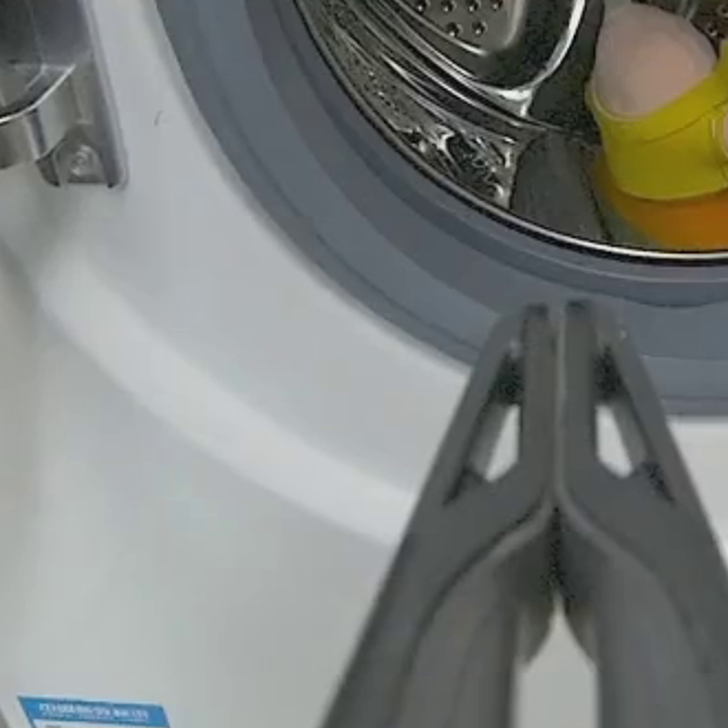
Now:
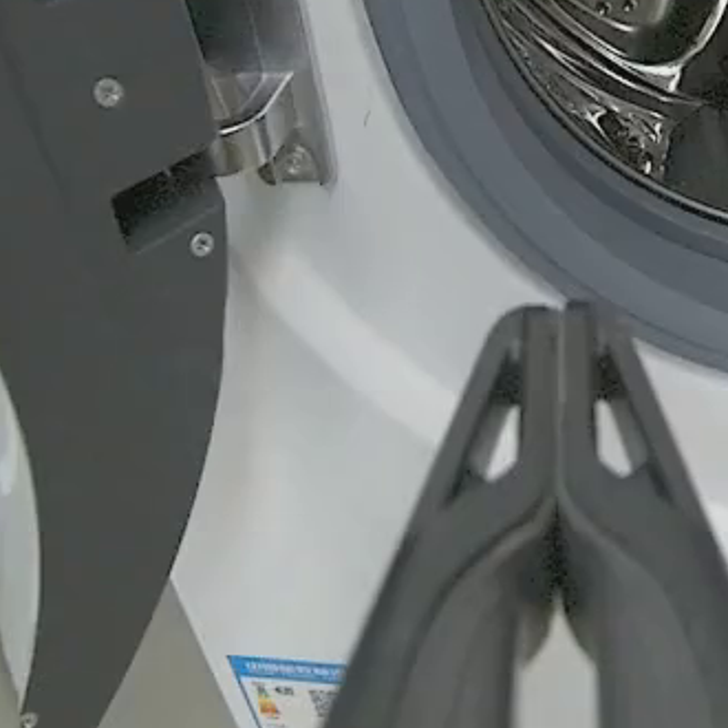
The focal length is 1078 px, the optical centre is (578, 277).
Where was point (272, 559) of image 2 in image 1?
[62, 590]
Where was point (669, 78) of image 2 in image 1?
[521, 103]
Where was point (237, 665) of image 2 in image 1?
[29, 706]
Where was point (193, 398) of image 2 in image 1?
out of view
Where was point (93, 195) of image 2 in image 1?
out of view
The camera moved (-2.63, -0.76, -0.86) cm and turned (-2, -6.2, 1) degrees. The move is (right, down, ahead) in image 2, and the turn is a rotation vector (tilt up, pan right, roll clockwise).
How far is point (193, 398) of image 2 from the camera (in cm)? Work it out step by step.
Same point in image 1: out of view, so can't triangulate
Depth ~ 33.9 cm
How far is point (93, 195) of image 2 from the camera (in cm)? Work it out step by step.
Same point in image 1: out of view, so can't triangulate
Depth ~ 28.8 cm
